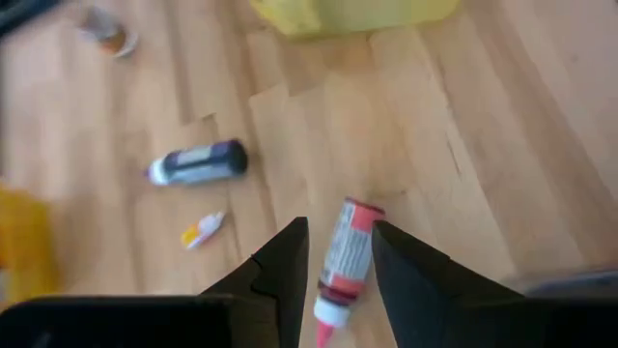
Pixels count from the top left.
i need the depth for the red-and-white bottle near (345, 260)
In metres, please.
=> 0.236 metres
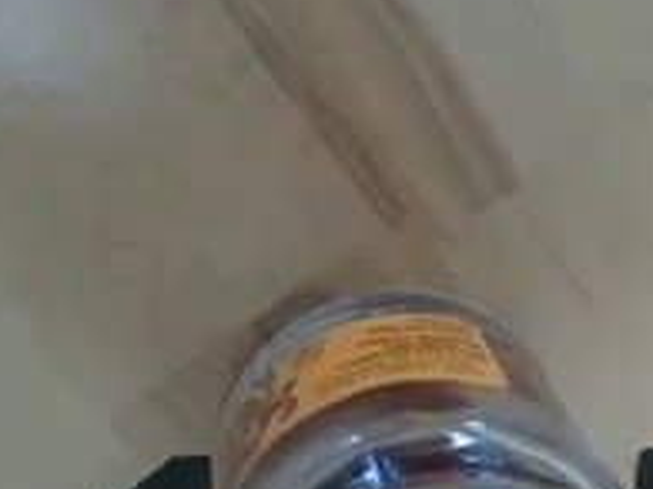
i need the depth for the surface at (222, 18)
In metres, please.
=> 0.119 metres
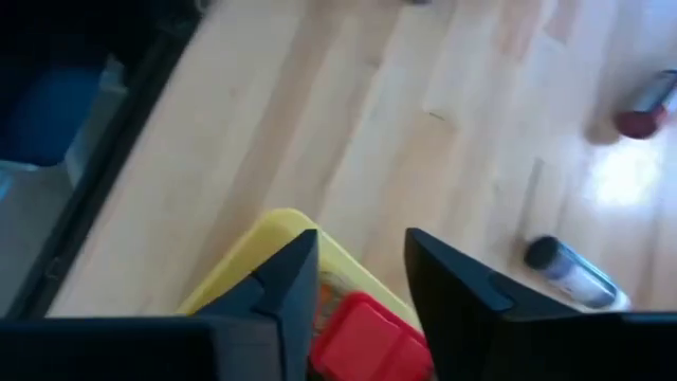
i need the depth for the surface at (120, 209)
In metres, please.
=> 0.232 metres
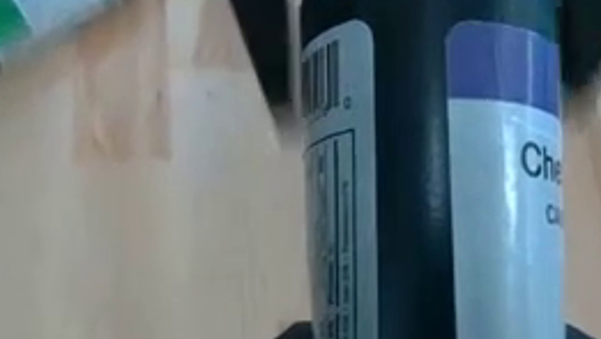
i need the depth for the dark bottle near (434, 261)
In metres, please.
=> 0.077 metres
